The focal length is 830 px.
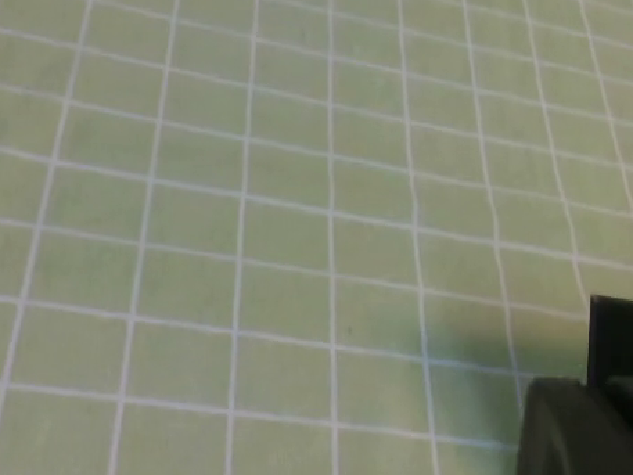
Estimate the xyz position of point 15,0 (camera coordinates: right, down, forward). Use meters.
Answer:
(-0.166, -0.131, 0.462)

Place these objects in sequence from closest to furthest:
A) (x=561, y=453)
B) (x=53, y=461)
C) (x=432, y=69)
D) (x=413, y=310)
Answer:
(x=561, y=453)
(x=53, y=461)
(x=413, y=310)
(x=432, y=69)

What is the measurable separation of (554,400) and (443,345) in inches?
12.17

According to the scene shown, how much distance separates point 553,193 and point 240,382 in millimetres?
229

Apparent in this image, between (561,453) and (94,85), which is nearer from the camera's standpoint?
(561,453)

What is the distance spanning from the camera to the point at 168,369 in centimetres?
36.3

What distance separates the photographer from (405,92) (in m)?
0.508

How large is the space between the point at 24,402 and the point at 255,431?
0.097 meters

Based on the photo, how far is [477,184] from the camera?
480 millimetres

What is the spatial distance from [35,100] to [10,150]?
0.118ft

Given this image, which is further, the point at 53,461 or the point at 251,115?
the point at 251,115

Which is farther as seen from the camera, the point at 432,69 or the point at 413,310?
the point at 432,69

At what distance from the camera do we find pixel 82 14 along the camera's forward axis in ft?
1.545

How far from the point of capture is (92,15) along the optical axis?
47.2cm

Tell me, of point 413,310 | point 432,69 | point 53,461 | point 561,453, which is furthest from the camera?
point 432,69

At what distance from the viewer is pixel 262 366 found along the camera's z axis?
1.235ft

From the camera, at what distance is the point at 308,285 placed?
1.340ft

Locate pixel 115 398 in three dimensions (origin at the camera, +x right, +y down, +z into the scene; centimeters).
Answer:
(-8.5, 6.8, 34.8)

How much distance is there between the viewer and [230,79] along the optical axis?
0.474 meters

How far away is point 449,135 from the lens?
0.497 metres

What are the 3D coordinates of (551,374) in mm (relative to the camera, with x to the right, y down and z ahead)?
(116, 68, 418)

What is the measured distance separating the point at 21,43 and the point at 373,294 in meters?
0.230

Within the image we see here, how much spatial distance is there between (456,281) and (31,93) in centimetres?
24.0
